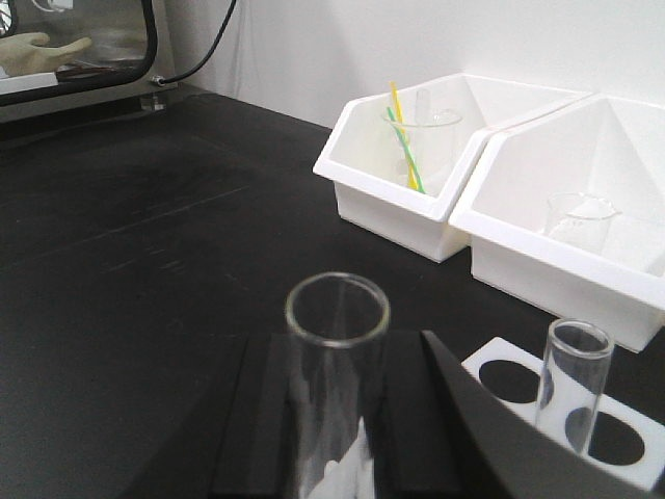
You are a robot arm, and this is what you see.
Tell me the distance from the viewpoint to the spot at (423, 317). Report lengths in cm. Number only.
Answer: 40.5
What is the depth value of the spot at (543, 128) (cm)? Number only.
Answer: 43.8
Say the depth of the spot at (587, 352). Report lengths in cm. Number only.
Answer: 21.5
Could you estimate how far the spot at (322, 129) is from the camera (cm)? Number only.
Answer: 83.2
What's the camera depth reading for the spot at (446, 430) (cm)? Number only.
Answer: 8.3
